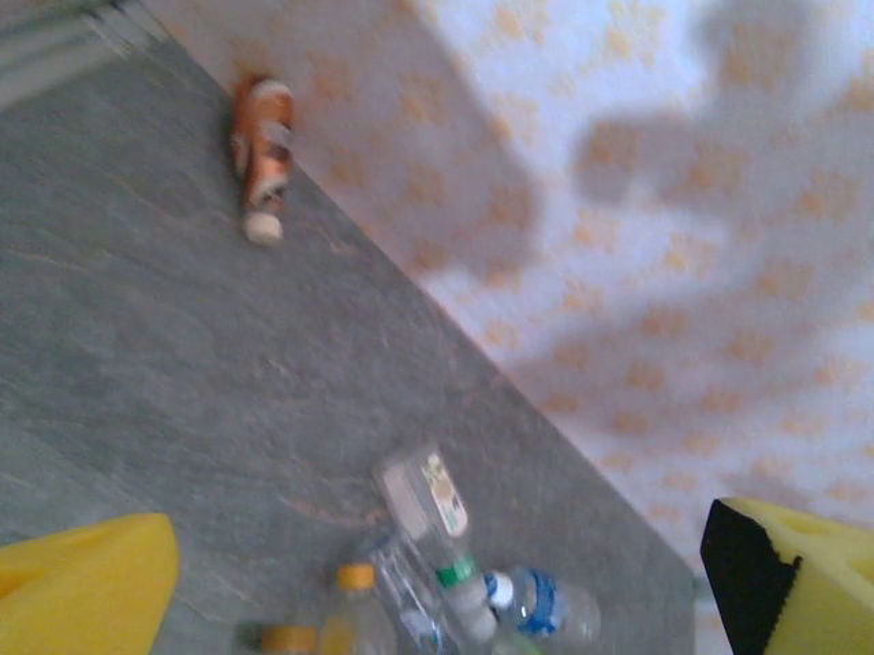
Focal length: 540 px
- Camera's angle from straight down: 50°
